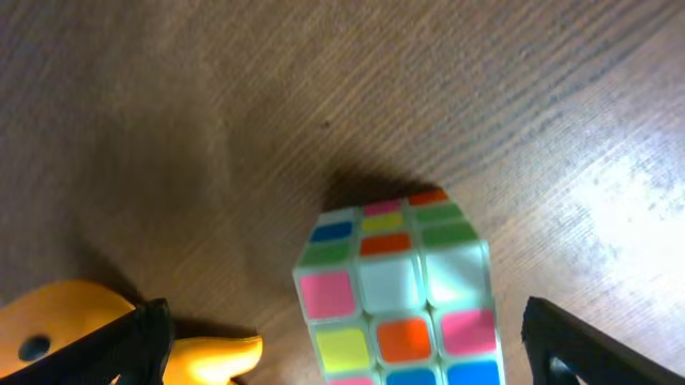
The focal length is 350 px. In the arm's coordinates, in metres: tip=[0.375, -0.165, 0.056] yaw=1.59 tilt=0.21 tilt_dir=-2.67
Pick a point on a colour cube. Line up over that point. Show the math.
Colour cube: at (391, 273)
Where the gripper would land: (341, 302)
Error right in the image ≈ 0.014 m
Error up in the image ≈ 0.011 m
Image right, in the arm's axes = (cos(yaw), sin(yaw)) = (cos(1.59), sin(1.59)) = (-0.019, 1.000)
Image up, in the arm's axes = (-sin(yaw), cos(yaw)) = (-1.000, -0.019)
Move = error right × image right + error up × image up = 0.014 × (-0.019, 1.000) + 0.011 × (-1.000, -0.019) = (-0.011, 0.014) m
Target = tip + move = (0.375, -0.165) + (-0.011, 0.014) = (0.364, -0.151) m
Length of the move = √((-0.011)² + 0.014²) = 0.018 m
Lined up already (within 0.02 m)? 0.018 < 0.02, so yes
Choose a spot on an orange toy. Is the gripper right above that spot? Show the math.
Orange toy: at (70, 308)
Where the gripper would land: (341, 302)
Error right in the image ≈ -0.107 m
Error up in the image ≈ -0.020 m
Image right, in the arm's axes = (cos(yaw), sin(yaw)) = (cos(1.59), sin(1.59)) = (-0.019, 1.000)
Image up, in the arm's axes = (-sin(yaw), cos(yaw)) = (-1.000, -0.019)
Move = error right × image right + error up × image up = -0.107 × (-0.019, 1.000) + (-0.020) × (-1.000, -0.019) = (0.022, -0.107) m
Target = tip + move = (0.375, -0.165) + (0.022, -0.107) = (0.397, -0.272) m
Length of the move = √(0.022² + (-0.107)²) = 0.109 m
Lined up (within 0.02 m)? 0.109 ≥ 0.02, so no
